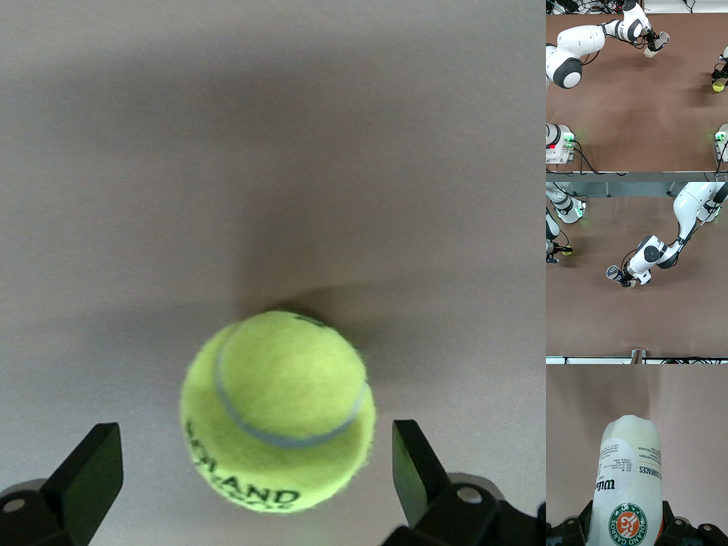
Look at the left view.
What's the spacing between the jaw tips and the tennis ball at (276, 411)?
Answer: 0.029 m
